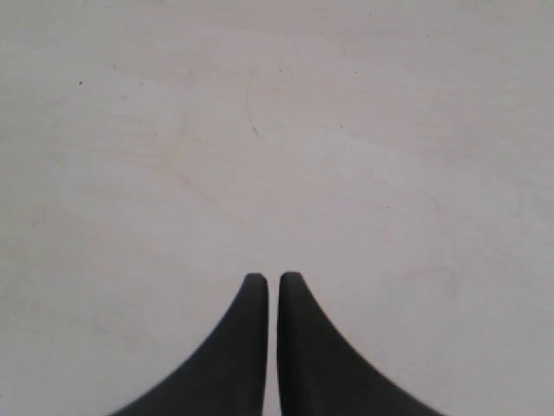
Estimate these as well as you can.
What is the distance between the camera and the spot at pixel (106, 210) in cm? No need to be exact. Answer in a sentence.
The distance from the camera to the spot at pixel (106, 210) is 23 centimeters.

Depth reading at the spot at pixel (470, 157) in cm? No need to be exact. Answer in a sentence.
Measured from the camera, the spot at pixel (470, 157) is 19 centimeters away.

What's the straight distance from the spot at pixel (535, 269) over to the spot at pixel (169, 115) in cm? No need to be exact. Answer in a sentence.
Measured point to point, the spot at pixel (535, 269) and the spot at pixel (169, 115) are 19 centimeters apart.

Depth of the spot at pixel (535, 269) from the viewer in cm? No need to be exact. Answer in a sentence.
Measured from the camera, the spot at pixel (535, 269) is 19 centimeters away.

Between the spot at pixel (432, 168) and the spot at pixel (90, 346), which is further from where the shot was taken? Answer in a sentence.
Of the spot at pixel (90, 346) and the spot at pixel (432, 168), the camera is farther from the spot at pixel (90, 346).

